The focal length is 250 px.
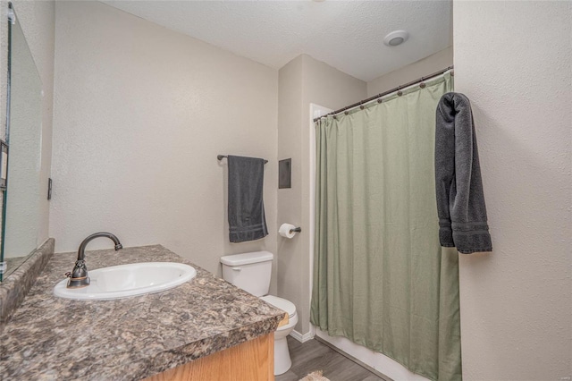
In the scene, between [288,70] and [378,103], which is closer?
[378,103]

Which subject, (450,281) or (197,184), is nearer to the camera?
(450,281)

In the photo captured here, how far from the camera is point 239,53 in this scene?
2174 mm

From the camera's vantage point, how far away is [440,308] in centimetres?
136

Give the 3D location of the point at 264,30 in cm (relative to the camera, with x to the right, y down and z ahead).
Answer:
(-17, -121, 189)

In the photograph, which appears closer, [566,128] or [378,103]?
[566,128]

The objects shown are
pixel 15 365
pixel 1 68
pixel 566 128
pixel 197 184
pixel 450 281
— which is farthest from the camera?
pixel 197 184

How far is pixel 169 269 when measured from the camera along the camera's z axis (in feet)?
3.79

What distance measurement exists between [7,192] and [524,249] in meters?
1.73

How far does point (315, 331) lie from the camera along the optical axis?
83.7 inches

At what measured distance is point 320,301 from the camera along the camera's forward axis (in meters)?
2.05

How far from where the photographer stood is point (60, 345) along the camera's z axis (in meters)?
0.52

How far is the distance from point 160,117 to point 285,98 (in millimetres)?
1104

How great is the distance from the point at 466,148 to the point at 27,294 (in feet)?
5.43

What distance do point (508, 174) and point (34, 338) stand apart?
5.15 ft

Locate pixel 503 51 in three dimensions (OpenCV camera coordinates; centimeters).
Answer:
(89, -57, 102)

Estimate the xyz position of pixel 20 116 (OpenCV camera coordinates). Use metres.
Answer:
(-0.87, -0.24, 0.82)

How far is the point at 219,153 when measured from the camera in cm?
206

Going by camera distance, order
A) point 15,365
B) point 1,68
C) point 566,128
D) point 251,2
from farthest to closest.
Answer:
point 251,2
point 566,128
point 1,68
point 15,365

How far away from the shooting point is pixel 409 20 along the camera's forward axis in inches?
70.5

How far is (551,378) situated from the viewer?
892 millimetres

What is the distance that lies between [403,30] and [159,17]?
179 centimetres

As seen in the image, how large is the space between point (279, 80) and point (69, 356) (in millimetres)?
2438
